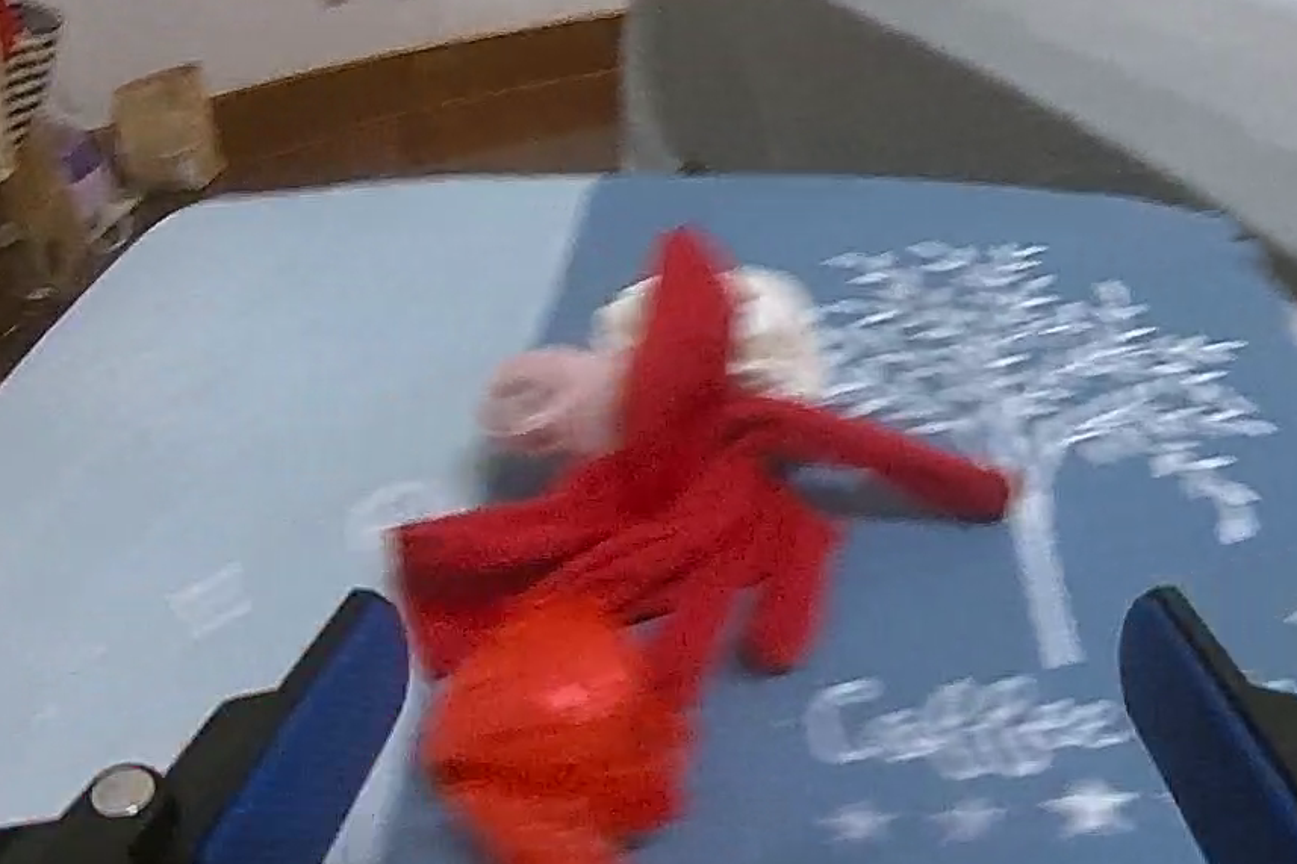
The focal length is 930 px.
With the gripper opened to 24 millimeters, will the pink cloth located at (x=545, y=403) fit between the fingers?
No
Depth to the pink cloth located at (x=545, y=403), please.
258 millimeters
